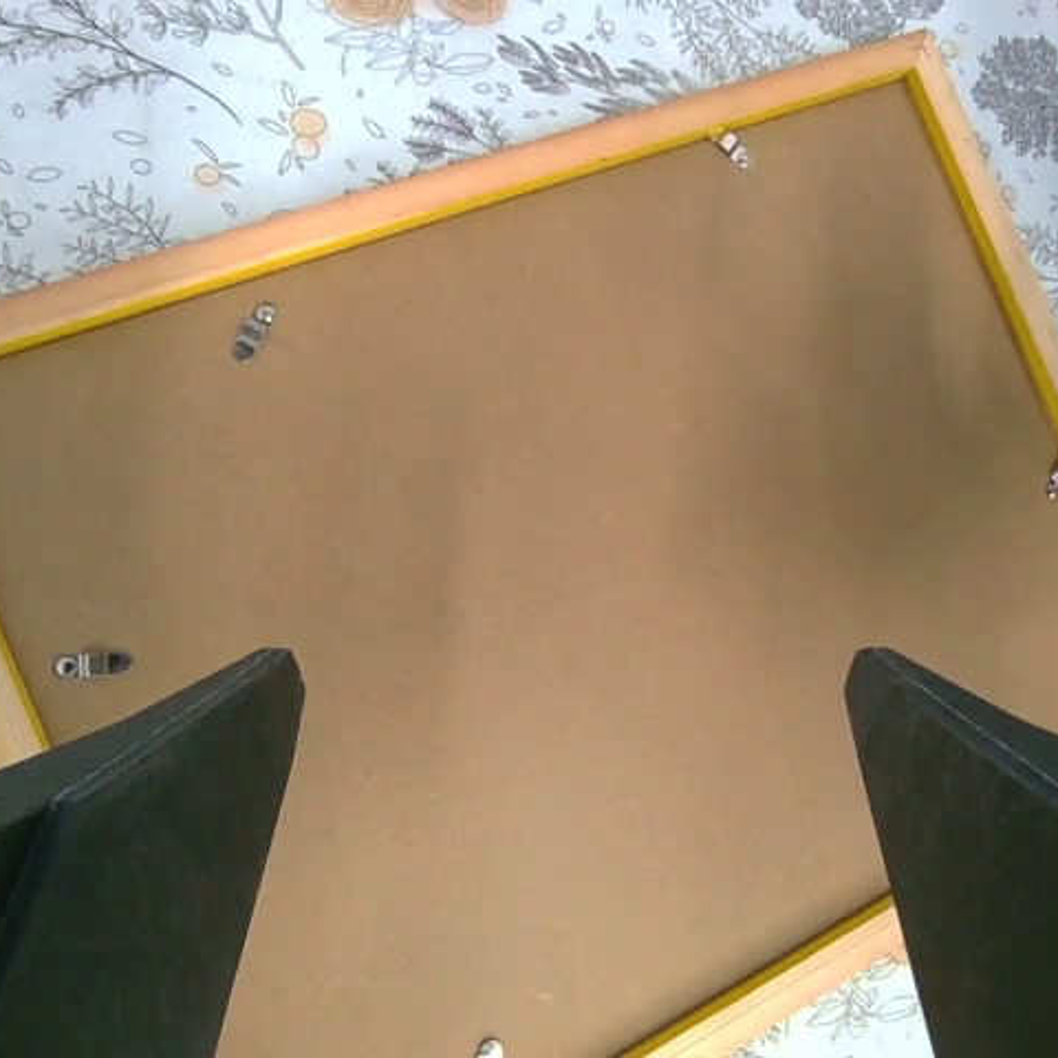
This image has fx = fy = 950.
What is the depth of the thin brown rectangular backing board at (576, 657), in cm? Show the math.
Physical size ≈ 30.9 cm
Endpoints: (406, 233), (711, 992)
Apparent size = √((711 − 406)² + (992 − 233)²) = 818 px
Depth = focal length × physical size ÷ apparent size = 950 × 30.9 ÷ 818 = 35.9 cm
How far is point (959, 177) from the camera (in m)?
0.420
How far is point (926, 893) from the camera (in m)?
0.115
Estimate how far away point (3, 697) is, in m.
0.305
